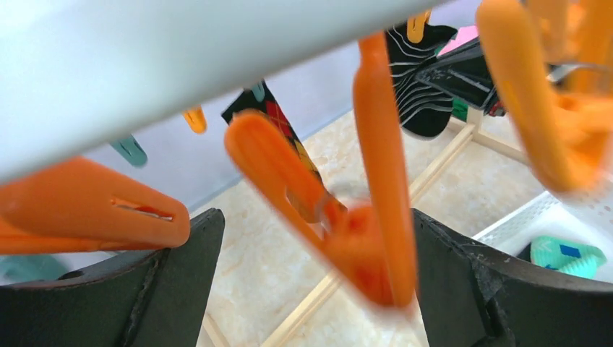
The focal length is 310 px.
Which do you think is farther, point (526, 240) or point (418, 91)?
point (526, 240)

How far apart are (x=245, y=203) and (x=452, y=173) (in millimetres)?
428

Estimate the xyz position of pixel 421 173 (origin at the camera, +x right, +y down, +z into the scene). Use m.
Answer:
(0.193, 0.000, 0.549)

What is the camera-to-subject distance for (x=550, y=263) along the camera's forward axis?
1.372ft

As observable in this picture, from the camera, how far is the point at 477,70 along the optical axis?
312mm

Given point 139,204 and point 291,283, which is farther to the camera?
point 291,283

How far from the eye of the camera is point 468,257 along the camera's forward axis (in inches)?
3.36

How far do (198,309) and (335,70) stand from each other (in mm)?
652

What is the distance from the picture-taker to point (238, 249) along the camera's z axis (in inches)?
24.67

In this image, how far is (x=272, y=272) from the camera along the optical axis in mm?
577

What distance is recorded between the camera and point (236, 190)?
0.720m

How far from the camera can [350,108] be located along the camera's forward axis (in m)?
0.785

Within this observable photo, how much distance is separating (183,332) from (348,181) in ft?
1.805

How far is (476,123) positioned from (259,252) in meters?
0.478

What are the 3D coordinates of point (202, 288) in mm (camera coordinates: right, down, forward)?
(-43, 44, 121)

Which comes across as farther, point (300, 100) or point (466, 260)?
point (300, 100)

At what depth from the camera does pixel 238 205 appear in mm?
692

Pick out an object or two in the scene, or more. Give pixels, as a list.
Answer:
- blurred orange clip (362,246)
